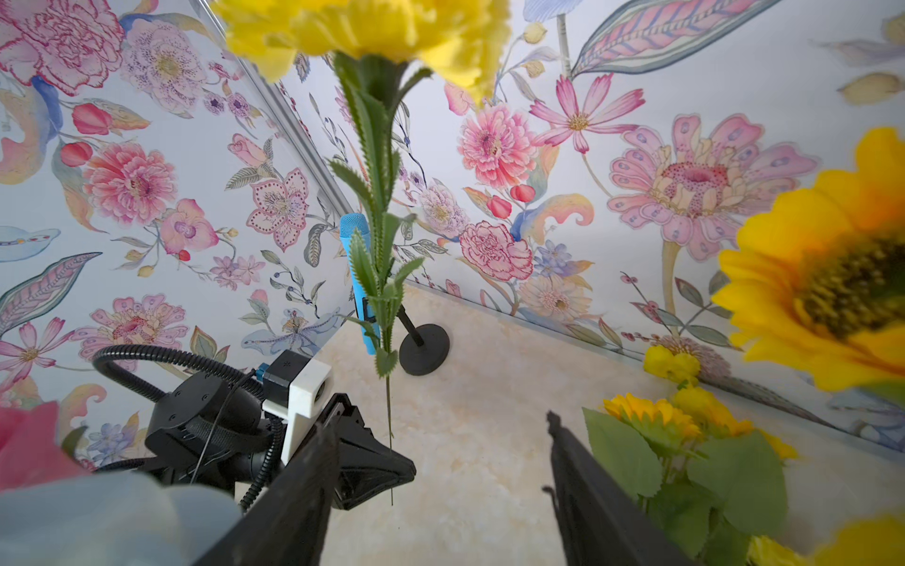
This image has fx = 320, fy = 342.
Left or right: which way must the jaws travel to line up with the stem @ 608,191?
right
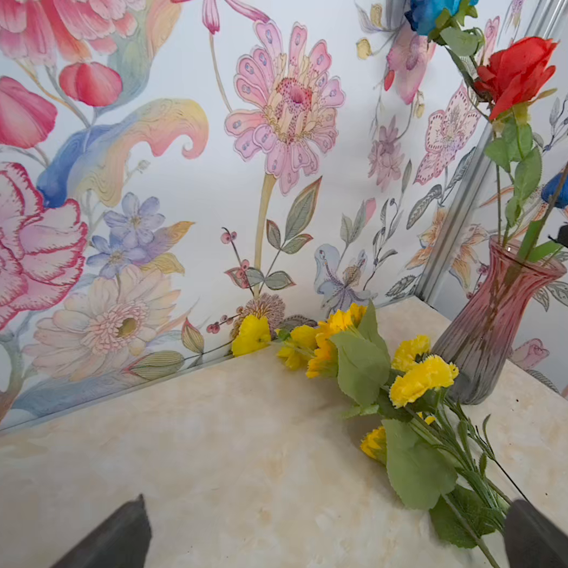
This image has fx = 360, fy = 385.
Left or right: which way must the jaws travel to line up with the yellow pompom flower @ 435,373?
right
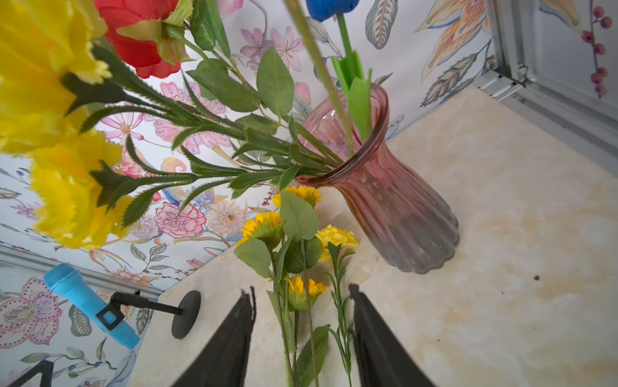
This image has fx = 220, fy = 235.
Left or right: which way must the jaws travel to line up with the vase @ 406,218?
right
